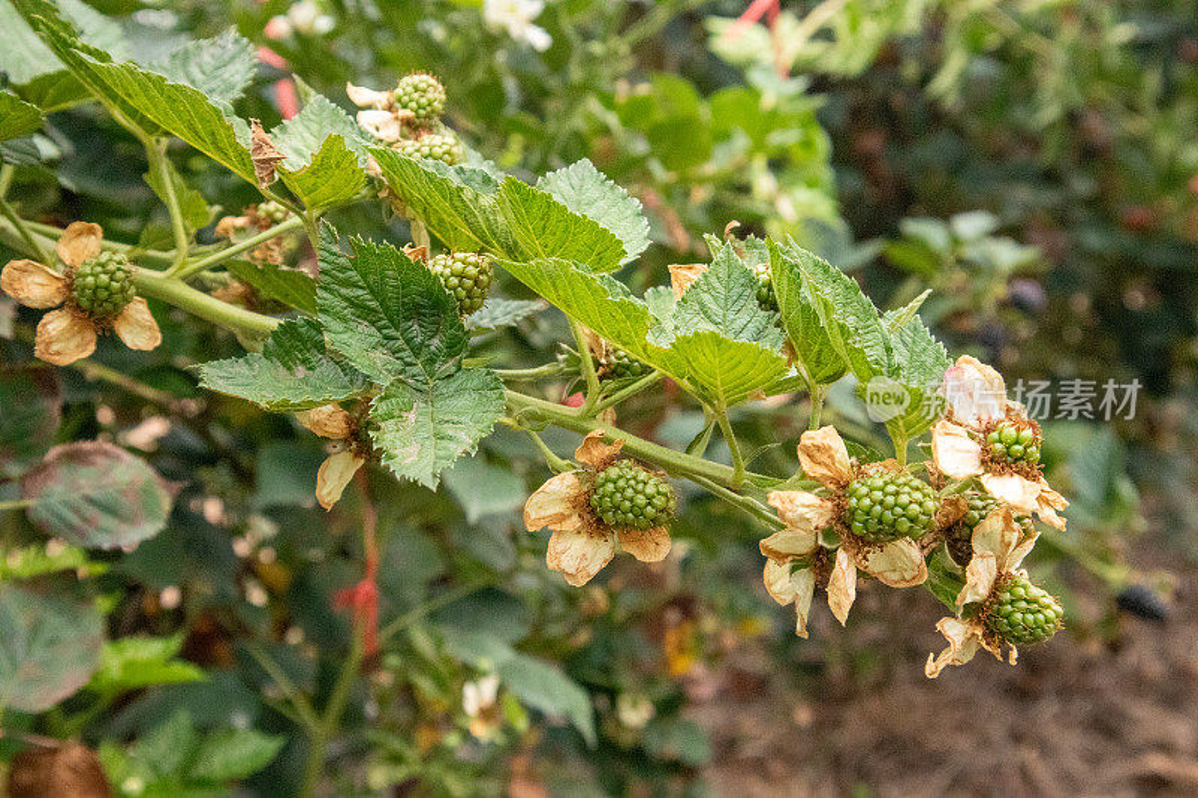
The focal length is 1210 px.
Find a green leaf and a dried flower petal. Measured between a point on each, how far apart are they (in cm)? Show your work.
Green leaf: at (668, 355), depth ≈ 18.6 cm
Dried flower petal: at (842, 586), depth ≈ 19.0 cm
Difference across the image ≈ 4.5 cm
Depth difference = 19.0 - 18.6 = 0.4 cm
Distance = sqrt(difference across the image^2 + depth difference^2) = sqrt(4.5^2 + 0.4^2) = 4.5 cm
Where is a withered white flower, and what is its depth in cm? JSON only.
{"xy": [821, 518], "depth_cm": 19.3}
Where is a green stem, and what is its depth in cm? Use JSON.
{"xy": [632, 442], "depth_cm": 20.5}
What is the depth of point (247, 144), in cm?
19.9
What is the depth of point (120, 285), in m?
0.215
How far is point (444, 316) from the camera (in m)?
0.199
